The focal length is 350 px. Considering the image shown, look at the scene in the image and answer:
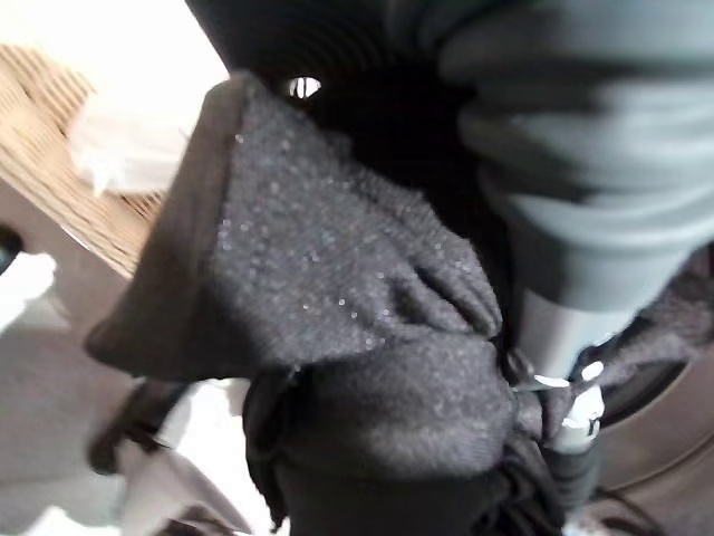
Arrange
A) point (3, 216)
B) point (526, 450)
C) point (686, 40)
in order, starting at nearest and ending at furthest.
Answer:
point (686, 40) < point (526, 450) < point (3, 216)

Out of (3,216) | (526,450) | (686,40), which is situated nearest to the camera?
(686,40)

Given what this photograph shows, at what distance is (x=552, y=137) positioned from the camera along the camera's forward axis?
0.214 feet

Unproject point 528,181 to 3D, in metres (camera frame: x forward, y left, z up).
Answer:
(0.077, -0.036, 0.023)

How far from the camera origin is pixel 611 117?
78 mm

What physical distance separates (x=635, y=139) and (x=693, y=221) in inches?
0.97

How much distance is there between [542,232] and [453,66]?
4.6 centimetres

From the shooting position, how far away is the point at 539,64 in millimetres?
77

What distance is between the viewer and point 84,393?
0.516 m

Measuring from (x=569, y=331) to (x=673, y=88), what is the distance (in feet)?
0.192

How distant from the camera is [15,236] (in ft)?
1.440

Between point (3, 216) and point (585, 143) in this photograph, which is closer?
point (585, 143)

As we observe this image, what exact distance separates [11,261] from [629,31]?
627mm

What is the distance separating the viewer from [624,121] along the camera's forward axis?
78mm

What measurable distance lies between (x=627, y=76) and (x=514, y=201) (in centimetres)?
3.3

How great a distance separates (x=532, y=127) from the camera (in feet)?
0.234

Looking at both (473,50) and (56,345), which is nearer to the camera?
(473,50)

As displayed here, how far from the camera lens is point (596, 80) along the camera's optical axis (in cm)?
7.5

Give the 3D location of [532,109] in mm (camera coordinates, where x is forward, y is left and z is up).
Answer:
(72, -34, 37)

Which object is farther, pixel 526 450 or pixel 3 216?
pixel 3 216

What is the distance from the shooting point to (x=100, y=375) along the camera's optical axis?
0.530m

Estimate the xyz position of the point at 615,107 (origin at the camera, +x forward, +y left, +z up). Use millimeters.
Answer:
(77, -55, 40)

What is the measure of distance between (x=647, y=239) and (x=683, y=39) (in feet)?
0.140
